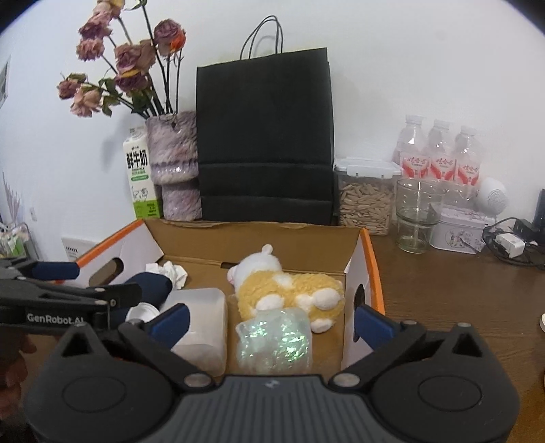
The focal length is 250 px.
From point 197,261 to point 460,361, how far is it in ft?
1.186

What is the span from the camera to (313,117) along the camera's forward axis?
1.187 ft

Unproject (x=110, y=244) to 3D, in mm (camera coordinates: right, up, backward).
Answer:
(-224, 1, -298)

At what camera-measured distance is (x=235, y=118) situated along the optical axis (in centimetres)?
40.6

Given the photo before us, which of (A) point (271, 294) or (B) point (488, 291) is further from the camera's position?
(B) point (488, 291)

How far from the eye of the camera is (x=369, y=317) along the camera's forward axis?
11.1cm

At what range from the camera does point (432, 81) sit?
13.89 inches

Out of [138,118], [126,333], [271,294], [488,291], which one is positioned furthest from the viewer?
[138,118]

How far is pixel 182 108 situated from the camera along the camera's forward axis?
520mm

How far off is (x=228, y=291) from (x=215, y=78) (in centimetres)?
37.4

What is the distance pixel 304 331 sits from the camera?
0.571ft

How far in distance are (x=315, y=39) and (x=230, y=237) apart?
1.427ft

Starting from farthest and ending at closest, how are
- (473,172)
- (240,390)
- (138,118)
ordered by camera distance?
(138,118) > (473,172) > (240,390)

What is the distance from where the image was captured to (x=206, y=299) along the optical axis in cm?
23.4

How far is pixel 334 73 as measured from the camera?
41.0 cm

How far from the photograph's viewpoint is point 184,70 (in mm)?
472

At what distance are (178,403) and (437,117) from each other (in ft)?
1.876

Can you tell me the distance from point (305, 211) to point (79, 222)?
3.208 ft

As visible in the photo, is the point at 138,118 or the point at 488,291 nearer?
the point at 488,291

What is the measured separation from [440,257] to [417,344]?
36.1cm

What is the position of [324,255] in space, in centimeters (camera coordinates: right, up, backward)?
(6.5, -1.3, -32.0)

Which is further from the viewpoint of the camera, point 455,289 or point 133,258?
point 133,258

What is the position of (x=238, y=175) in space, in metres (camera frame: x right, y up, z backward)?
(-0.064, 0.129, -0.451)
